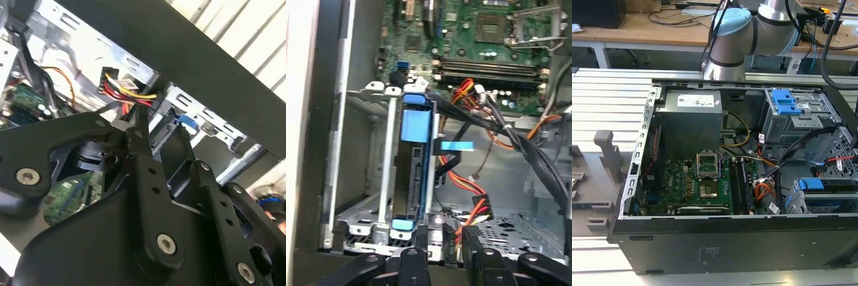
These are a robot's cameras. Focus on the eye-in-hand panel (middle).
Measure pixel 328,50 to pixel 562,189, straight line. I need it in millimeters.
241 mm
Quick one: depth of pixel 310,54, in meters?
0.374 m
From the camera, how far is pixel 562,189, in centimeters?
22.1 cm
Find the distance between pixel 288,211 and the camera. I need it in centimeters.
36.8 cm
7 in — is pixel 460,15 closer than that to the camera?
no
